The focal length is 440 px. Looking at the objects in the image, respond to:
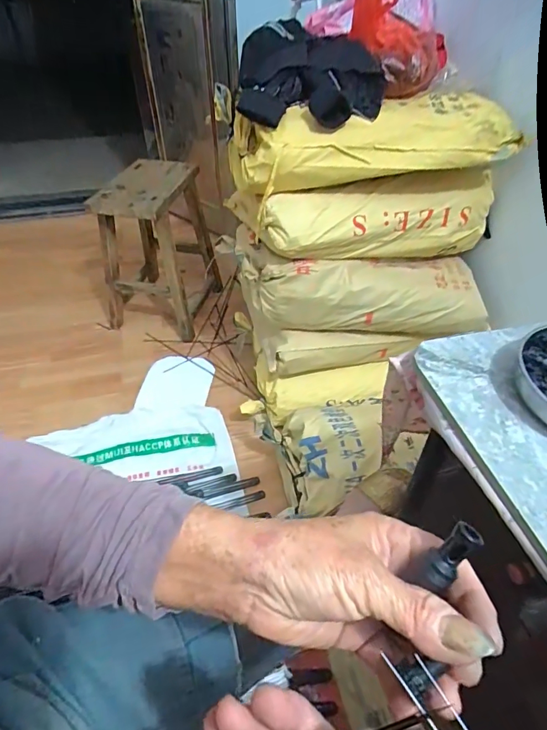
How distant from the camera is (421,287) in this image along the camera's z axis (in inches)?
46.17

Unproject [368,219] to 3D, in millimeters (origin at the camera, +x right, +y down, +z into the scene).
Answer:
(229, -352, 1052)

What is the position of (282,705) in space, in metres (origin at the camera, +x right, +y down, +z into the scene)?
(0.004, 0.157, 0.201)

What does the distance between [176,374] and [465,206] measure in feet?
3.41

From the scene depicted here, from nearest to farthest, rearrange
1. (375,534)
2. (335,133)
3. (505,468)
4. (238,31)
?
(375,534), (505,468), (335,133), (238,31)

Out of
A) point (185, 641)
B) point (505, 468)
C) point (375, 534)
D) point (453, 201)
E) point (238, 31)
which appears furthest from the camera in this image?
point (238, 31)

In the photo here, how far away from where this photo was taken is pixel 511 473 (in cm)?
33.2

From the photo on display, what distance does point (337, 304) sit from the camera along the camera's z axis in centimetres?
111.3

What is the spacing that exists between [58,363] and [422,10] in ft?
5.49

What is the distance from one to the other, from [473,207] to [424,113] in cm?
28.0

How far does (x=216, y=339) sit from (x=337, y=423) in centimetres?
77.2

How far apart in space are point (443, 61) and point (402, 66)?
444 millimetres

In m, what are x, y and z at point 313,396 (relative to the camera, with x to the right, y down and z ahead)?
(0.117, 0.093, 1.295)

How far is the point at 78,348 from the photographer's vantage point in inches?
64.94

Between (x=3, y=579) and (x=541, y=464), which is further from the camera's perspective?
(x=541, y=464)

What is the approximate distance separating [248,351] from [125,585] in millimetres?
1342

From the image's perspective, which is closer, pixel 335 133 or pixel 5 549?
pixel 5 549

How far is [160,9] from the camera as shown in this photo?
2198 mm

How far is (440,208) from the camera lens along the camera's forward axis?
44.00 inches

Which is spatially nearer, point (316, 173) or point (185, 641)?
point (185, 641)

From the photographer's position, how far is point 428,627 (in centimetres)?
19.7

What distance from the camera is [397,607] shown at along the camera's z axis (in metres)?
0.20

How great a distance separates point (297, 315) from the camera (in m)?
1.13
